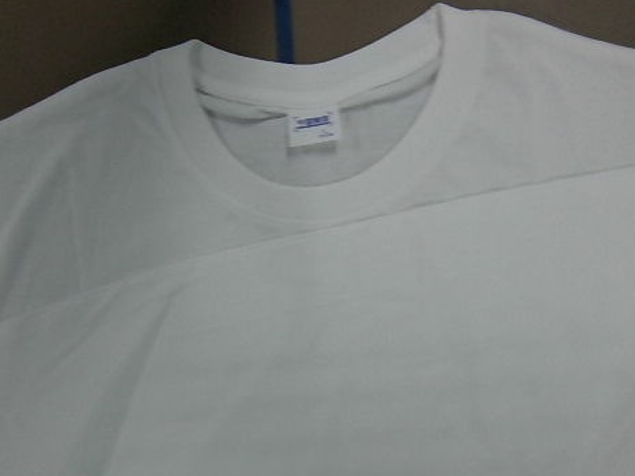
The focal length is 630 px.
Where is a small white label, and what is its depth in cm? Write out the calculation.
Location: (314, 125)
Edge pixels: (288, 129), (338, 123)
Size in the image = √((338 - 288)² + (129 - 123)²) = 50 px
Actual size ≈ 3.0 cm
Distance = focal length × actual size / size in the image = 630 × 3.0 / 50 = 37.8 cm
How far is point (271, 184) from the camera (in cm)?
37.2
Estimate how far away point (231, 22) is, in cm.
38.2
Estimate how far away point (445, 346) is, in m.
0.357
